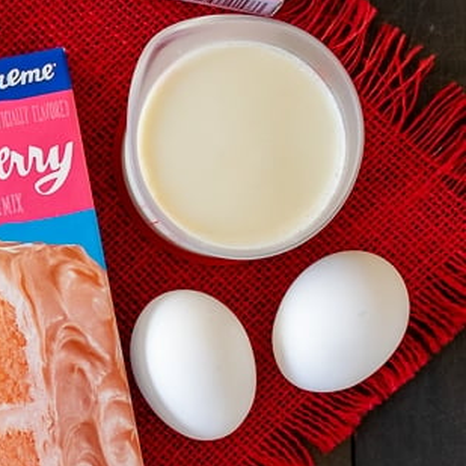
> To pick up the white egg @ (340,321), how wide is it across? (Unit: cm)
~4 cm.
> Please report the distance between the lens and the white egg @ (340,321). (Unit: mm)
~711 mm.
